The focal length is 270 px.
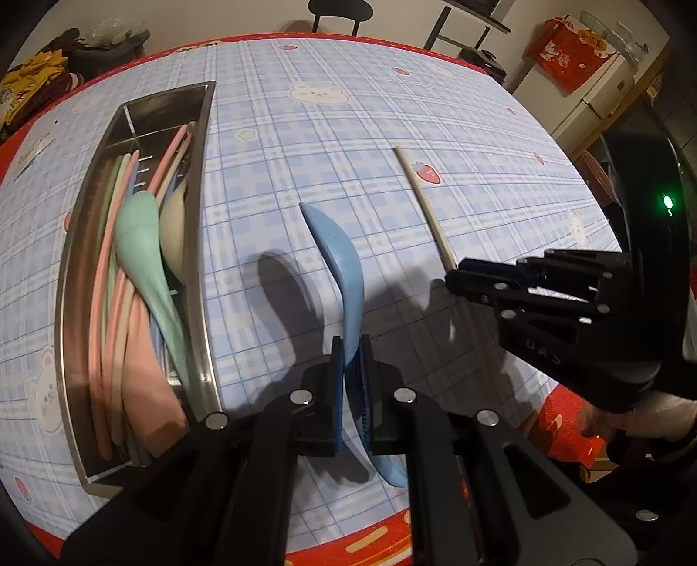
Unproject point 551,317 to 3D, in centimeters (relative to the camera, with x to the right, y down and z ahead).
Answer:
(9.5, 1.8, 9.9)

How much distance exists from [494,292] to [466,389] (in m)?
0.071

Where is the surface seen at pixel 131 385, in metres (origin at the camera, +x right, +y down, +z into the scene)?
(-0.109, 0.053, 0.093)

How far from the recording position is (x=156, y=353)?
11.3cm

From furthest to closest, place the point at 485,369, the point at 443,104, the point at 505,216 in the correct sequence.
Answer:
1. the point at 443,104
2. the point at 505,216
3. the point at 485,369

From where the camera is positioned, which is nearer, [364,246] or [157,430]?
[157,430]

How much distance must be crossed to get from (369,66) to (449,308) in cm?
36.5

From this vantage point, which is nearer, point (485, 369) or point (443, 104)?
point (485, 369)

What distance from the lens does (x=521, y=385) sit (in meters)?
0.170

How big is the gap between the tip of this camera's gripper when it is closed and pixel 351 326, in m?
0.019

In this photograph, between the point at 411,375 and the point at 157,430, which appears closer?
the point at 157,430

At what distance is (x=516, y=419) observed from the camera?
0.517ft

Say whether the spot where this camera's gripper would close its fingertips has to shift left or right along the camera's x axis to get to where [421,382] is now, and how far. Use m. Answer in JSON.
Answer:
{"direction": "right", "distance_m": 0.046}

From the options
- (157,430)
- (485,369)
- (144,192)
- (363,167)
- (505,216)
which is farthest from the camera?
(505,216)

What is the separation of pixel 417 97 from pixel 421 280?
10.94 inches

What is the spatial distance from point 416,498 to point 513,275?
0.478ft

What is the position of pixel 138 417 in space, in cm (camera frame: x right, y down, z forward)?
(-10.4, 6.9, 8.9)

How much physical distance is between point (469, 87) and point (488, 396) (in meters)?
0.532

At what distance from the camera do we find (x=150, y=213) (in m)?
0.121

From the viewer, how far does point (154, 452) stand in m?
0.088

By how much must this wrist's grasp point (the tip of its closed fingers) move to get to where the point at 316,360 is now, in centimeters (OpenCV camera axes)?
(-1.8, 1.1, 1.4)

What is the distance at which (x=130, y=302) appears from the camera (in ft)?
0.376

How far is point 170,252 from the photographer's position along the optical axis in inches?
4.70

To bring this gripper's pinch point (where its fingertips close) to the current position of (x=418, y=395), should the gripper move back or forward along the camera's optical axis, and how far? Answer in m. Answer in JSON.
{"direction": "back", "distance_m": 0.053}

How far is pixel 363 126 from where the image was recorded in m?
0.235

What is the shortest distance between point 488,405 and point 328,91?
34.1 cm

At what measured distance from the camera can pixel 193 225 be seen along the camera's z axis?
0.373 feet
